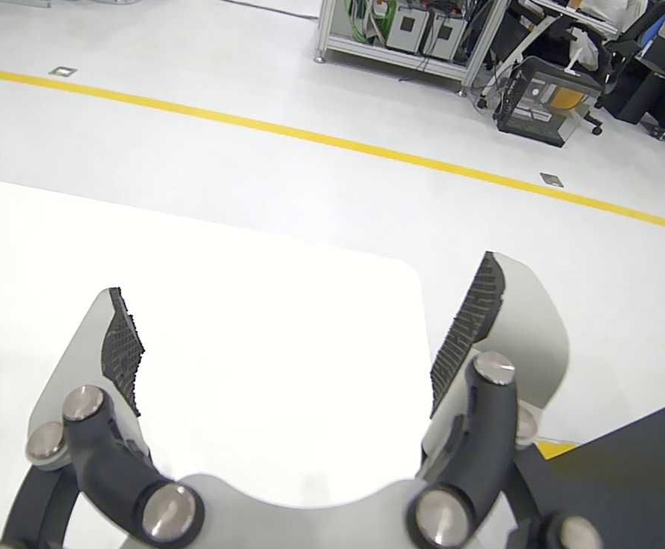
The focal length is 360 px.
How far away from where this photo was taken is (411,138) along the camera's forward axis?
2104 mm

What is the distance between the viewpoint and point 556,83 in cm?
225.3

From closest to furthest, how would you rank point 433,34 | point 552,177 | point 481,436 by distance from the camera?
point 481,436 → point 552,177 → point 433,34

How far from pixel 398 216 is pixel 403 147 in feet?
1.997

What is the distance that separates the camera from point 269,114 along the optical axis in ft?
6.490

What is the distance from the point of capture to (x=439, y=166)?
197.1cm

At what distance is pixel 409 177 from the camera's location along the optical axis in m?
1.836

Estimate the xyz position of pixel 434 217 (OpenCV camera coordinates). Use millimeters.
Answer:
(457, -254, 1669)

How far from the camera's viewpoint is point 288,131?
1.897m

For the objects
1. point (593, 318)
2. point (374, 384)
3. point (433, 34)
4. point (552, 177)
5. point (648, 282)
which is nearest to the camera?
point (374, 384)

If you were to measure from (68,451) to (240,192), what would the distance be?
153.8 centimetres

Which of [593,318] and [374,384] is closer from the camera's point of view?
[374,384]

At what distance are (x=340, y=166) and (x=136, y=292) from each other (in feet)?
5.029

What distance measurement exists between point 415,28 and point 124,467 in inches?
116.33

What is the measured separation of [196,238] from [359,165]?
4.937ft

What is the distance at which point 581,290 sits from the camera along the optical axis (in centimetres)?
156.2

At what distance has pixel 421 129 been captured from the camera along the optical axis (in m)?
2.201

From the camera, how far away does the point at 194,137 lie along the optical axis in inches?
67.56

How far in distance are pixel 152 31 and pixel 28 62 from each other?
883mm

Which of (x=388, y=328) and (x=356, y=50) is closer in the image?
(x=388, y=328)

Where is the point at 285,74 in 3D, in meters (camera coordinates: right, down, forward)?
(-0.328, -1.321, 2.349)

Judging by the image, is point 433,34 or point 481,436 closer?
point 481,436

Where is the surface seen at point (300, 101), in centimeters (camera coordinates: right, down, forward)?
(-20.4, -104.0, 214.7)
